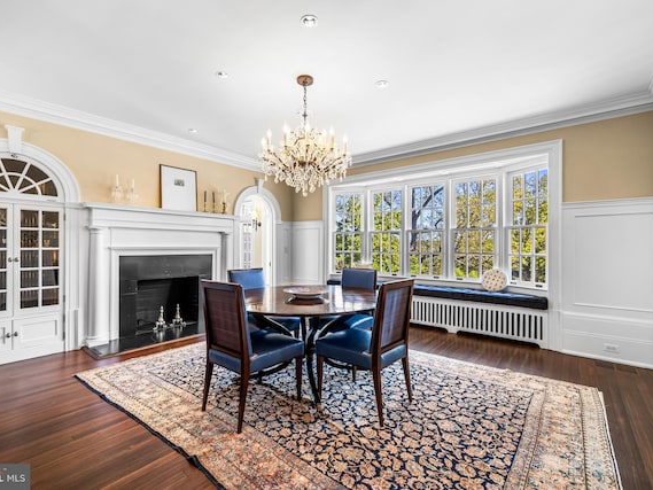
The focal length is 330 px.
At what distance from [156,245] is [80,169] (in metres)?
1.21

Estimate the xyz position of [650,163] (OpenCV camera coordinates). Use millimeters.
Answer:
(3246, -818, 3427)

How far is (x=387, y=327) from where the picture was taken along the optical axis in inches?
94.8

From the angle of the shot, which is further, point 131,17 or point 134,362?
point 134,362

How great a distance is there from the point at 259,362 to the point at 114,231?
2.88 m

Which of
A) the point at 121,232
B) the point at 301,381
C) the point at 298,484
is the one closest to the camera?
the point at 298,484

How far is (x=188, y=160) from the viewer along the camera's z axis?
4.87 meters

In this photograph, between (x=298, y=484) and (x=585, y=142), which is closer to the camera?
(x=298, y=484)

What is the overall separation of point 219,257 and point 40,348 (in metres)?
2.36

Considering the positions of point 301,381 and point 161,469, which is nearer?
point 161,469

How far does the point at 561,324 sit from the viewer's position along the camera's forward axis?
12.7 ft

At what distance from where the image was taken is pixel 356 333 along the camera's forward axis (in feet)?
8.91

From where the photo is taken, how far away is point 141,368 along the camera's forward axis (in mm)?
3160

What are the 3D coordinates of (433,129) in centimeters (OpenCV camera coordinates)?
(137, -149, 430)

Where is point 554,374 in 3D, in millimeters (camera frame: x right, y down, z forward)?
(2161, 1230, 3209)

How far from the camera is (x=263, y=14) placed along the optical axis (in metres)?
2.12

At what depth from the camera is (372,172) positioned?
555cm

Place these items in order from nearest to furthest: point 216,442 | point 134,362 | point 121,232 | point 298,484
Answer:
point 298,484, point 216,442, point 134,362, point 121,232

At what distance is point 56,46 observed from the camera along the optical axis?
96.3 inches

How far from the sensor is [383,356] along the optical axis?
2.40 metres

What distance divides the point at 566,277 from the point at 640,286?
612 millimetres

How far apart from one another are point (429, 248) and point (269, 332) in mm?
3315

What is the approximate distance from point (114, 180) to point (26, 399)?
256cm
